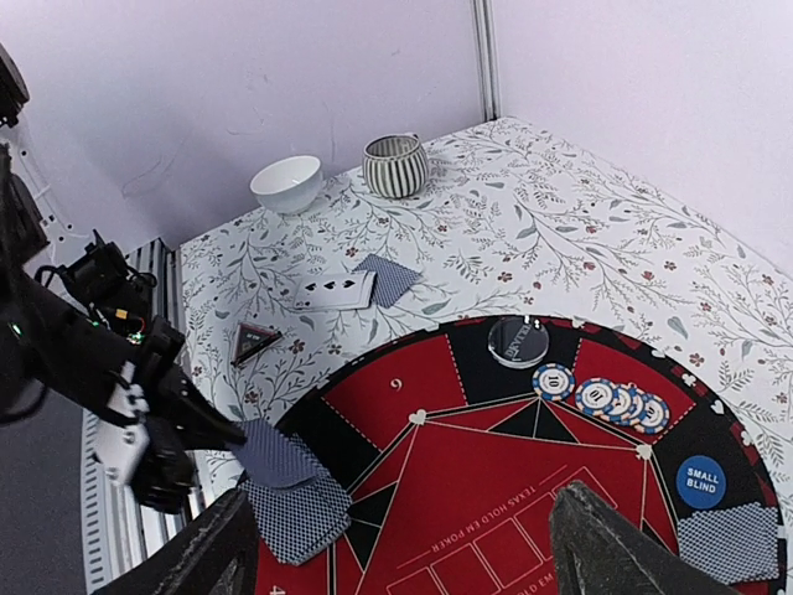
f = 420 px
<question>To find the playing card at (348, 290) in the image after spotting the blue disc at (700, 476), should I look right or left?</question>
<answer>left</answer>
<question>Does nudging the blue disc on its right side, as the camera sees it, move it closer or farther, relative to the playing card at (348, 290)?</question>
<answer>closer</answer>
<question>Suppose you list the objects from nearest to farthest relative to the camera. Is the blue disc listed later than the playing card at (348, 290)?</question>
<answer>no</answer>
